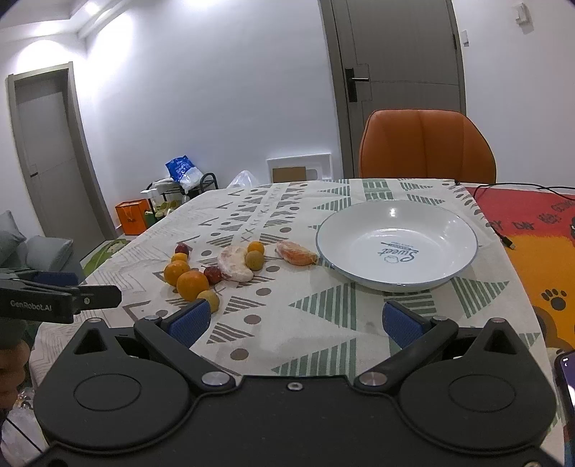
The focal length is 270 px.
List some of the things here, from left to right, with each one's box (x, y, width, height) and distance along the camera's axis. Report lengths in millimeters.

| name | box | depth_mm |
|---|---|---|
| orange fruit | [164, 260, 26, 26] | 333 |
| blue plastic bag | [165, 155, 30, 27] | 1876 |
| dark red fruit | [175, 243, 14, 12] | 407 |
| orange fruit | [176, 271, 33, 31] | 300 |
| white plastic bag | [179, 166, 24, 27] | 1913 |
| small yellow-brown fruit | [197, 290, 23, 24] | 286 |
| dark red fruit | [203, 266, 19, 19] | 336 |
| peeled pomelo piece | [217, 246, 37, 36] | 358 |
| white plastic bag | [227, 170, 33, 18] | 1802 |
| small yellow-brown fruit | [245, 250, 19, 21] | 352 |
| orange fruit | [247, 241, 17, 14] | 378 |
| peeled pomelo piece | [276, 240, 42, 26] | 347 |
| white plate | [316, 200, 162, 92] | 346 |
| gray door | [321, 0, 144, 176] | 1336 |
| orange leather chair | [359, 109, 137, 75] | 772 |

